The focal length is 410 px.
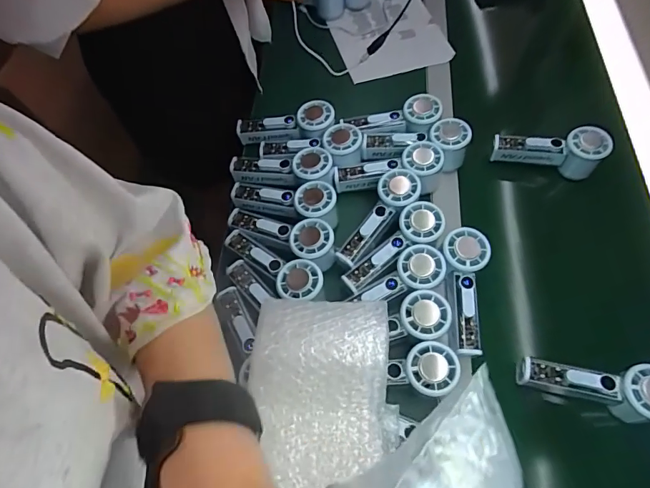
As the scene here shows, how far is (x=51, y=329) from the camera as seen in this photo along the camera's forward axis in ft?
0.55

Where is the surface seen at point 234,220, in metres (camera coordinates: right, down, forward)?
(-0.127, -0.033, 0.572)

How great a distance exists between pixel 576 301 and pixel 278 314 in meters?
0.61

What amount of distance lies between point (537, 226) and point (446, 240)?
31.9cm

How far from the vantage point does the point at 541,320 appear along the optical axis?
0.79 meters

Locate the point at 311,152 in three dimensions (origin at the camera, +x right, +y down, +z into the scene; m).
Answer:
(-0.020, -0.132, 0.591)

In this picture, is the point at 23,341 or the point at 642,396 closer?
the point at 23,341

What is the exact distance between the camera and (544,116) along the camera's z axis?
44.64 inches

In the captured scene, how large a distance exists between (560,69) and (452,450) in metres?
1.11

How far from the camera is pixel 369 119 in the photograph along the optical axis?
0.63 metres

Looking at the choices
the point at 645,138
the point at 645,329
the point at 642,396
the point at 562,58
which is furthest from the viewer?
the point at 562,58

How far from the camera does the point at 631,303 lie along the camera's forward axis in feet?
2.31

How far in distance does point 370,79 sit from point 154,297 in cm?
61.8

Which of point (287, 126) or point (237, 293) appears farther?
point (287, 126)

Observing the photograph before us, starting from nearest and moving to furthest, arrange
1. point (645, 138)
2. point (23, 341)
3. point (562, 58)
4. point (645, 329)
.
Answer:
1. point (23, 341)
2. point (645, 138)
3. point (645, 329)
4. point (562, 58)

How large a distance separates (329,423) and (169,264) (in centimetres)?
22.3

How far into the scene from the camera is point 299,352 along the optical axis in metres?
0.39

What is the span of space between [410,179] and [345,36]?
0.39 m

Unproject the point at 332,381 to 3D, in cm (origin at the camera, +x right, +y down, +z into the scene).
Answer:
(0.7, 12.9, 38.4)

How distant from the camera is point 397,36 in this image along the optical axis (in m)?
0.77

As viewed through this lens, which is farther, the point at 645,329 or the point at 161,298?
the point at 645,329

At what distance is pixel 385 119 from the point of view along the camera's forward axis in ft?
2.06

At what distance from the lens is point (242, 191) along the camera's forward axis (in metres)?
0.60
